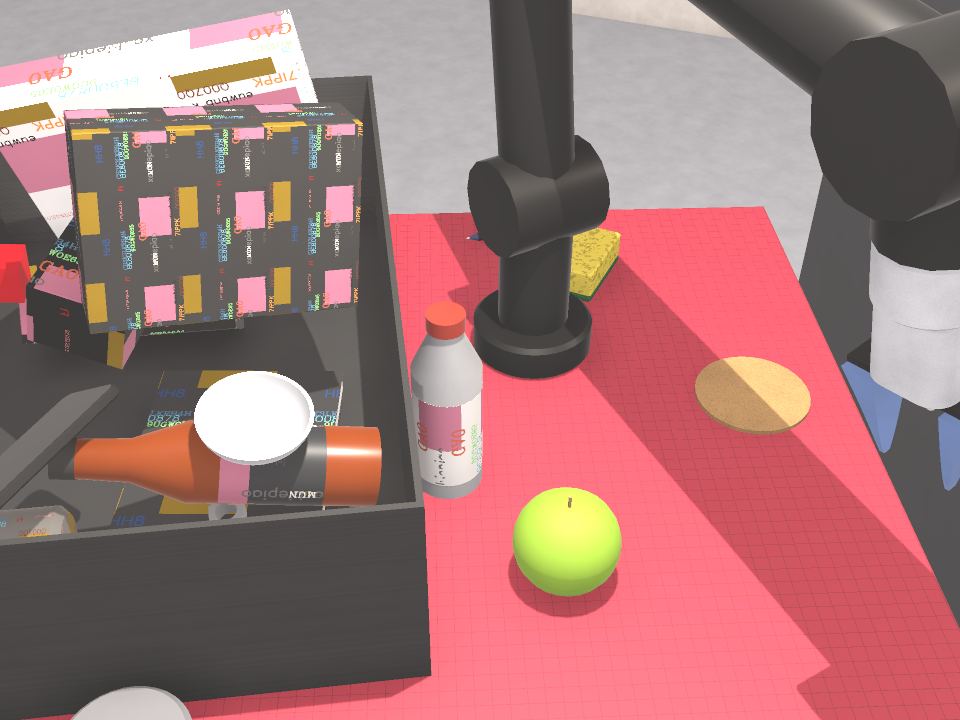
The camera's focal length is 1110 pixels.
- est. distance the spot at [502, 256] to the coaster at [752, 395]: 10.2 in
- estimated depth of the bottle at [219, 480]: 30.8 in
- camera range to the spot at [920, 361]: 22.9 in
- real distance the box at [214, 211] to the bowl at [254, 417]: 6.0 in
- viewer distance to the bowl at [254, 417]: 31.5 in
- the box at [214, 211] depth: 31.7 in
